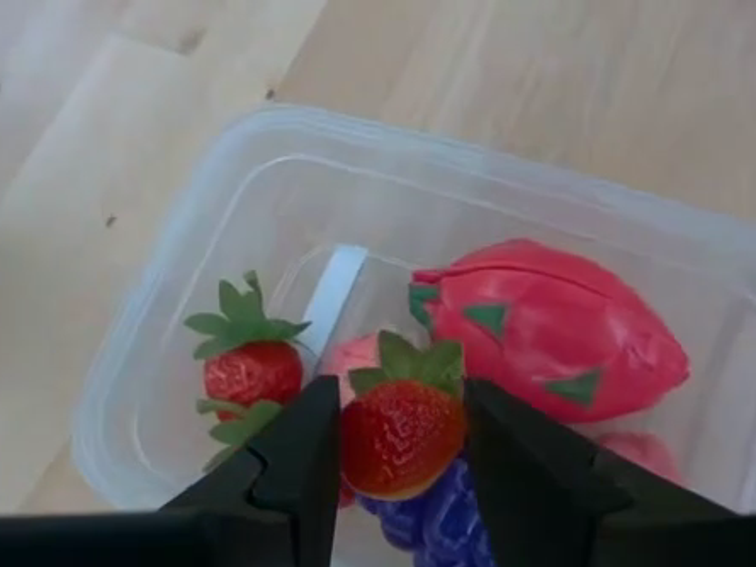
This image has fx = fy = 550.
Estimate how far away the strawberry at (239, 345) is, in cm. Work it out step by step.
Actual span ≈ 3.6 cm
Edges: (198, 359), (308, 324)
Apparent span = sqrt((308 - 198)^2 + (359 - 324)^2) = 115 px
Depth = focal length * actual span / apparent span = 550 * 3.6 / 115 = 17.2 cm
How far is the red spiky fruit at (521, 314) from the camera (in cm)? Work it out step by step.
Actual span ≈ 6.9 cm
Edges: (433, 270), (673, 390)
Apparent span = sqrt((673 - 433)^2 + (390 - 270)^2) = 268 px
Depth = focal length * actual span / apparent span = 550 * 6.9 / 268 = 14.2 cm
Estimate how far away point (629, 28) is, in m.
0.210
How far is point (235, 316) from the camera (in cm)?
17.2
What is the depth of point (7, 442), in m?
0.204
